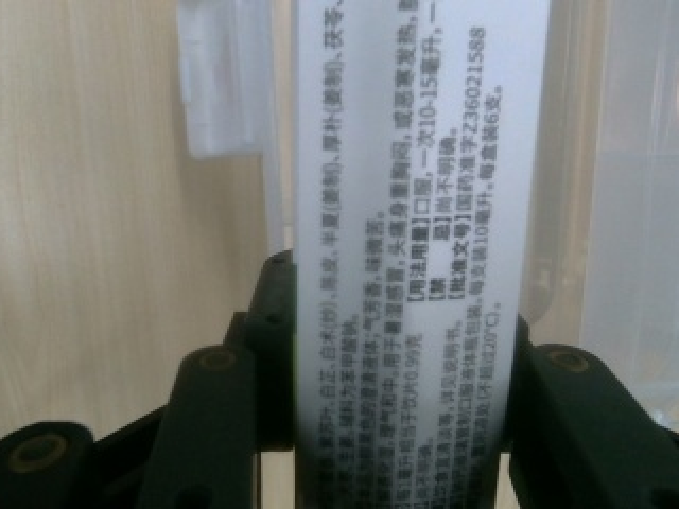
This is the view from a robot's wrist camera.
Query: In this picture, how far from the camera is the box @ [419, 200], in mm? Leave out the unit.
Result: 60
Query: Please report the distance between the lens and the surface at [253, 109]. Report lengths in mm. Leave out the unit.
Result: 168
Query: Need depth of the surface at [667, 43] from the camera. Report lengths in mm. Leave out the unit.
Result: 292
